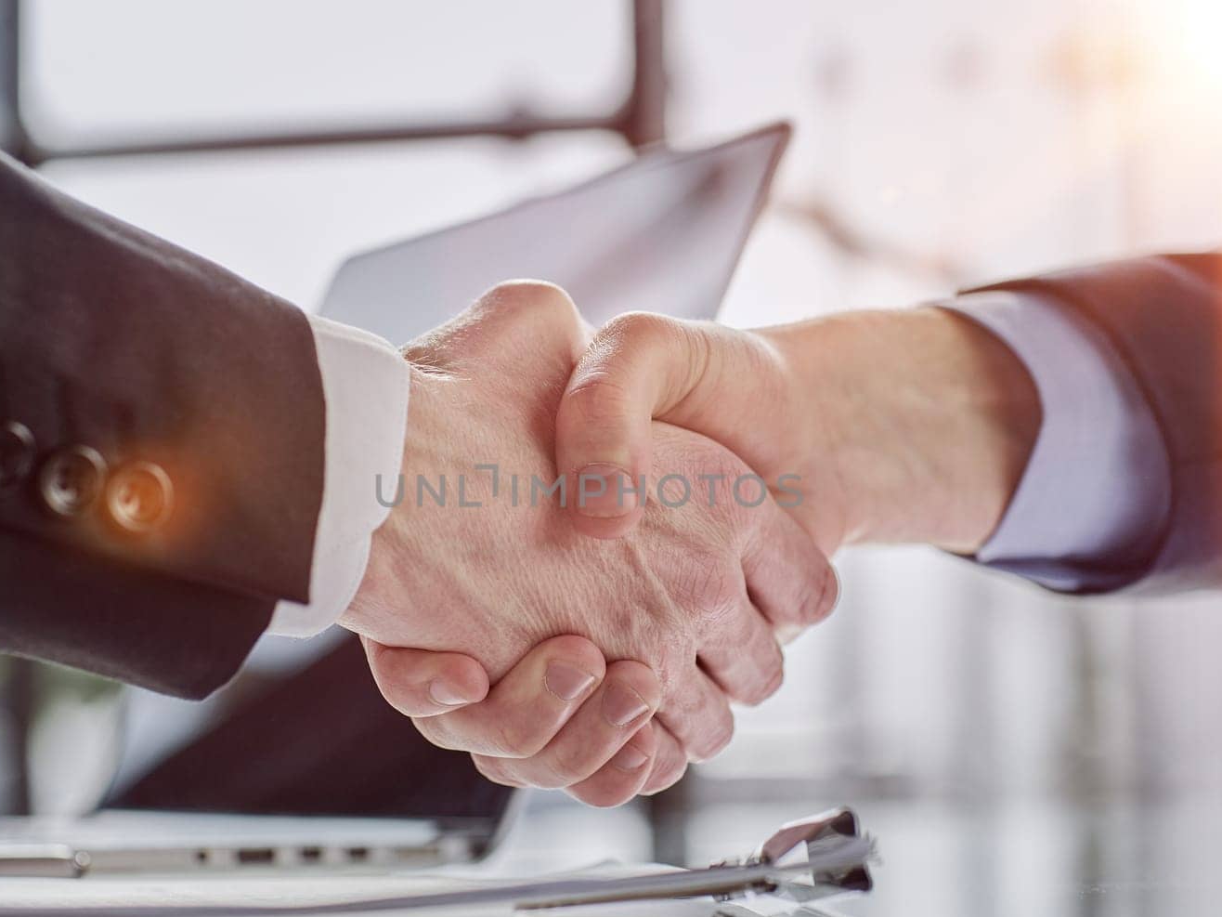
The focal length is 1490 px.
- depth of the laptop screen
Report lengths in inches. Just the number.
= 21.3
- I'm wondering how far the laptop screen seen at (399, 297) is from the white shirt cuff seen at (348, 467). Report lengths in inches. Just the number.
= 7.5
- Estimate how far from the lens the white shirt cuff seen at (348, 467) is. Report lengths in inches. Just the number.
= 14.2
- If you measured the white shirt cuff seen at (348, 467) with a tape, what would you get along its longest side, in inches? Just the number.
= 2.9
